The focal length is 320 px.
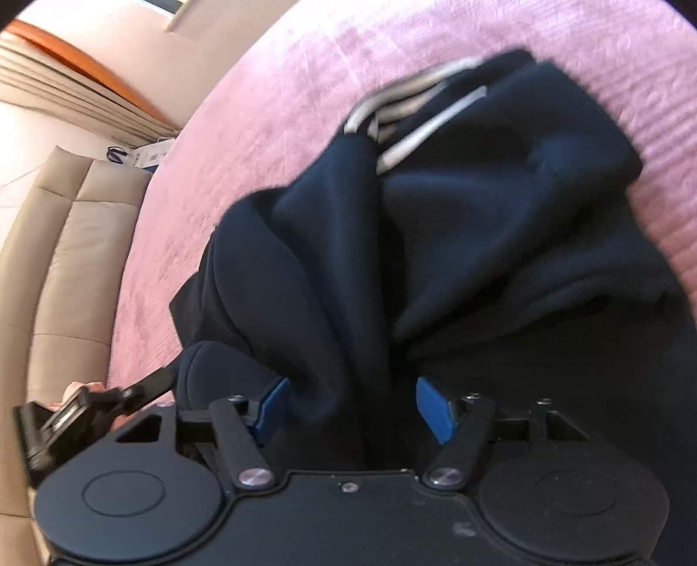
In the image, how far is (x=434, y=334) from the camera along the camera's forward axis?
16.1 centimetres

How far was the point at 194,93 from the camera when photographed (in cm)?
137.9

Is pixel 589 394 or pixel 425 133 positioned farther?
pixel 425 133

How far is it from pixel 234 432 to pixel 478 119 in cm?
19.1

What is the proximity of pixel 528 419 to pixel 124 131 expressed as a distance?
85.04 inches

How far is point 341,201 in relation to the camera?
179 mm

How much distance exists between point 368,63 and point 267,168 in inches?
6.91

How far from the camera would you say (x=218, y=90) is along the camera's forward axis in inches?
31.90

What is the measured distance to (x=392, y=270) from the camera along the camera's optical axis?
0.603 feet

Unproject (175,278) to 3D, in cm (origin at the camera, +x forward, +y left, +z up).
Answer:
(50.9, 31.8, 3.8)

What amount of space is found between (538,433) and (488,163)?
0.15m

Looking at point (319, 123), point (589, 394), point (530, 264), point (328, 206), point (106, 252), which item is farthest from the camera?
point (106, 252)

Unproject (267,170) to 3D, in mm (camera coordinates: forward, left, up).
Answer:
(361, 106, 158)

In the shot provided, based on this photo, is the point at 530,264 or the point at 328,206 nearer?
the point at 530,264

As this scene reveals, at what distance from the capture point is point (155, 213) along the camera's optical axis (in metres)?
0.86

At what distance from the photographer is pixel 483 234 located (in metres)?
0.15

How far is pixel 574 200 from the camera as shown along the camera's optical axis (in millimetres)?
119

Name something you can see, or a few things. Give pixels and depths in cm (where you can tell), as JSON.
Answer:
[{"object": "white tag", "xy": [148, 155], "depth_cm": 143.9}, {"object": "beige headboard", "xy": [74, 244]}]
